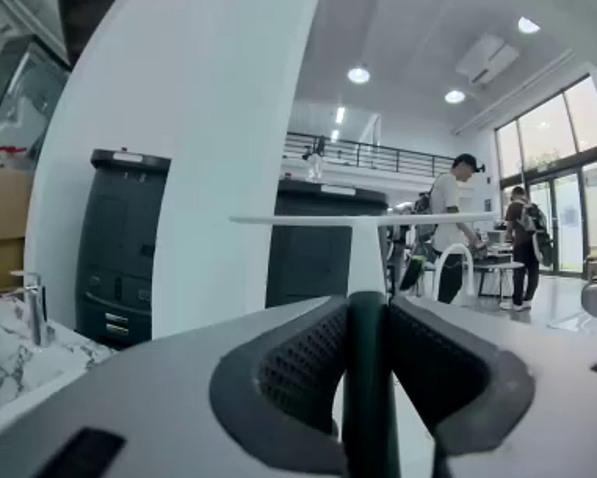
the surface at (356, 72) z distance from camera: 4.55 metres
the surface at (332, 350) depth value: 0.10 metres
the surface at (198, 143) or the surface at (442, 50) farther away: the surface at (442, 50)
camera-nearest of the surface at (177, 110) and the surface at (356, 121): the surface at (177, 110)
